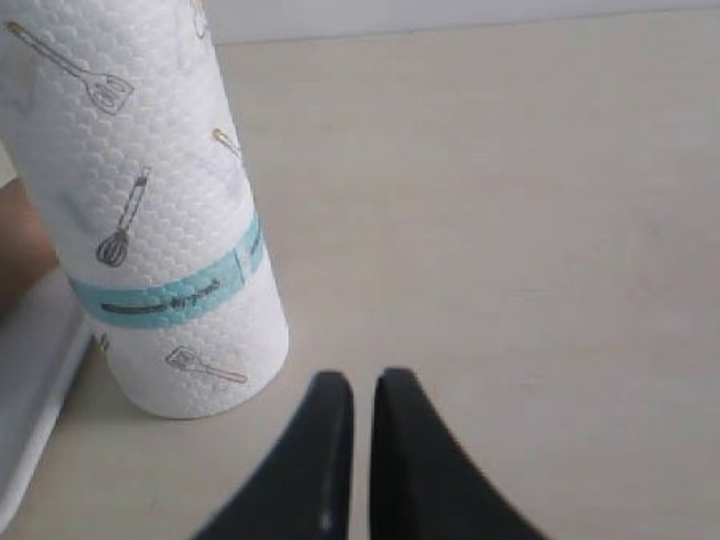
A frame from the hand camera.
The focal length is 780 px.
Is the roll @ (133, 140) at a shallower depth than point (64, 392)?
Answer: Yep
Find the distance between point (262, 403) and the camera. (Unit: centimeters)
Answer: 35.3 cm, roughly.
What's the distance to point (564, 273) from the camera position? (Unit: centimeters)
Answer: That's 39.8 cm.
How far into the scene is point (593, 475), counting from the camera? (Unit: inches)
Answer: The depth is 12.1 in.
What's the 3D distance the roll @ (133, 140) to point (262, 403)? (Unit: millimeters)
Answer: Straight line: 141 mm.
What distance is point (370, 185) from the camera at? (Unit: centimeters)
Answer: 48.0 cm, roughly.
